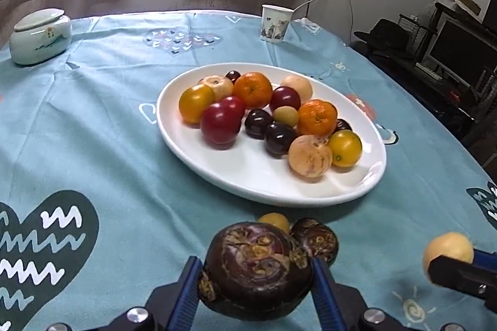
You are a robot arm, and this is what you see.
- true distance the large round orange @ [253, 87] to the white plate @ [246, 171] (inches): 4.1
- the big dark purple fruit @ [256, 276] to the paper cup @ [276, 17] straight line (inches): 23.4
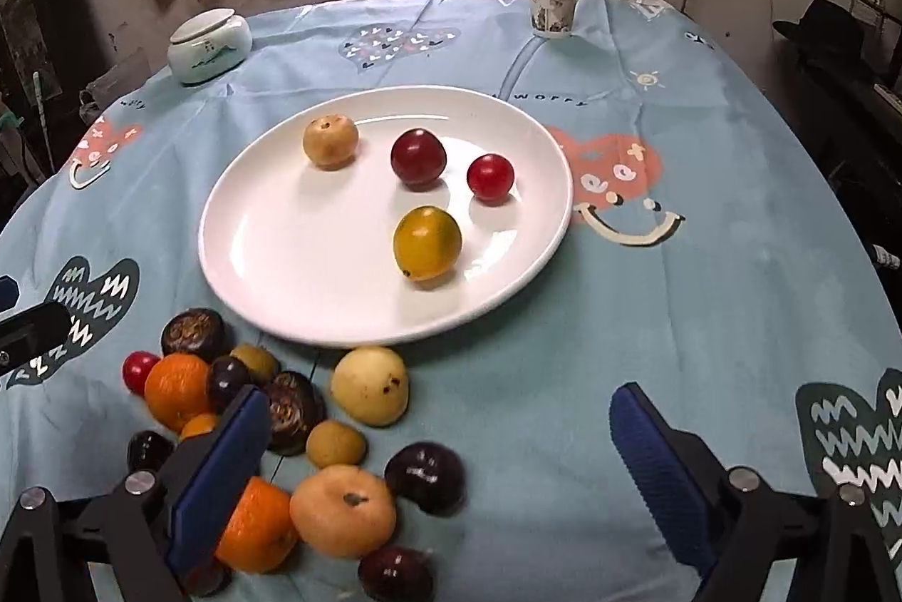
- true distance the tan fruit @ [371, 380] to the white oval plate @ [296, 242] (inches): 5.5
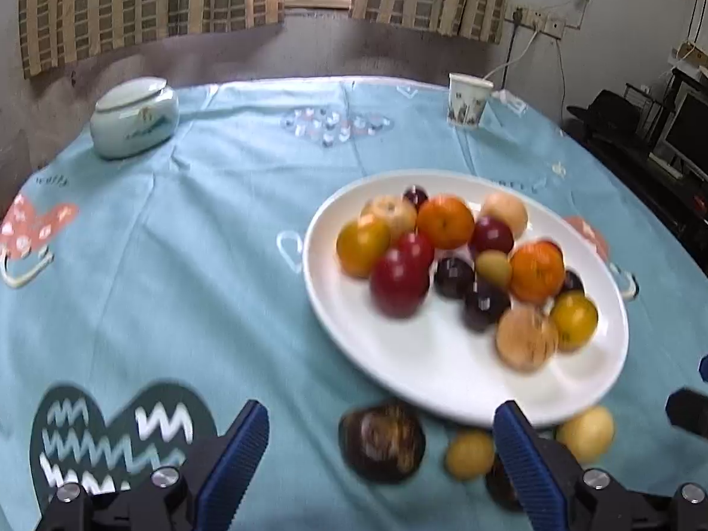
- true distance the paper cup @ [470, 93] to the round white ceramic plate @ [447, 369] (inches): 18.0
